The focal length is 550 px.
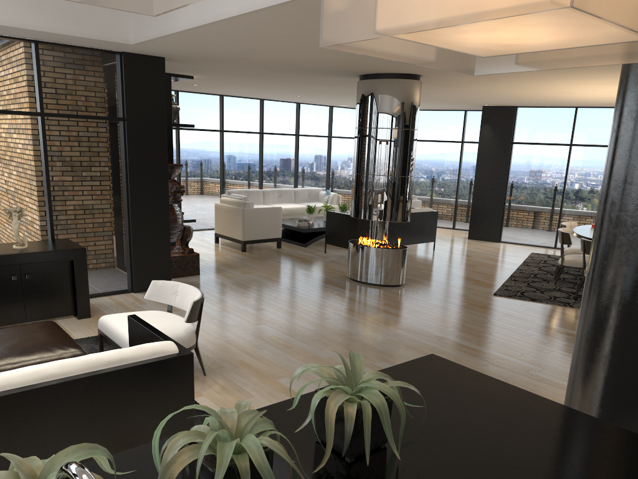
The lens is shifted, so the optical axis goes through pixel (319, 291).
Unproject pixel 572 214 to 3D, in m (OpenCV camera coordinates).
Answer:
(5.02, -1.53, 10.90)

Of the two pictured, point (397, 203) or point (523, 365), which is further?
point (397, 203)

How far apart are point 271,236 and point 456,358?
542 centimetres

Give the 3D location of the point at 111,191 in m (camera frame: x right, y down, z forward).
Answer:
(-2.40, -1.16, 6.36)

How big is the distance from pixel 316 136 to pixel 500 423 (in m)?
12.0

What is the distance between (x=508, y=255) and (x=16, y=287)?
8.13 m

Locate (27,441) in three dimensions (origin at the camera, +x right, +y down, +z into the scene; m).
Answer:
(-1.32, 0.68, 2.48)

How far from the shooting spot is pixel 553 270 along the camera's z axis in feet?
29.3

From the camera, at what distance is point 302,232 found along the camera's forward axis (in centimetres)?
1008

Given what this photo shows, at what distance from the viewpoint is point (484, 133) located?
11.3m

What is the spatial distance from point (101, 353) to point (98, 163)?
163 inches

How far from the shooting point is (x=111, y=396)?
2691 mm

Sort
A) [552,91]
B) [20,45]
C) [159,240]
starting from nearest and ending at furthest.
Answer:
1. [20,45]
2. [159,240]
3. [552,91]

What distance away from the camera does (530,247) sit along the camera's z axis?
11.2m

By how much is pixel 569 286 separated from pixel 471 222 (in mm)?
4096

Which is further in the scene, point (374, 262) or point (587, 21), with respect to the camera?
point (374, 262)

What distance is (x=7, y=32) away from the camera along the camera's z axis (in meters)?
5.16

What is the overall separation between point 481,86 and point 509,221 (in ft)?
14.1

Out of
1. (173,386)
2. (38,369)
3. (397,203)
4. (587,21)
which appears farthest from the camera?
(397,203)

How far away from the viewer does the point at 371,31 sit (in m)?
1.04

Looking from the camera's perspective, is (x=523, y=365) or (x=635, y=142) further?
(x=523, y=365)

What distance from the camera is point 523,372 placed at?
4.80m

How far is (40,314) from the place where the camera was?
18.1 feet
